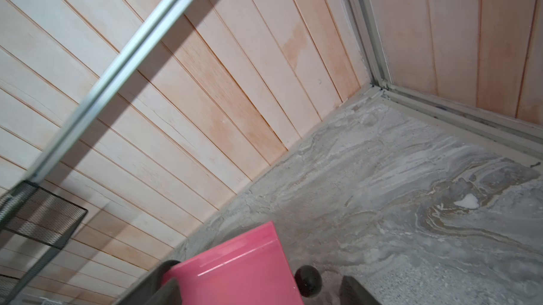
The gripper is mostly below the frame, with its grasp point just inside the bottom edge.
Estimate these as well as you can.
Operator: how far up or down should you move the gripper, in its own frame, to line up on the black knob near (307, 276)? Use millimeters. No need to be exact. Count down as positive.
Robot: 103
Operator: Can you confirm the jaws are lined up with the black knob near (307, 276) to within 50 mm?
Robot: no
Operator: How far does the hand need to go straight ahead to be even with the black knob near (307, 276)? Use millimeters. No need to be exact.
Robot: 88
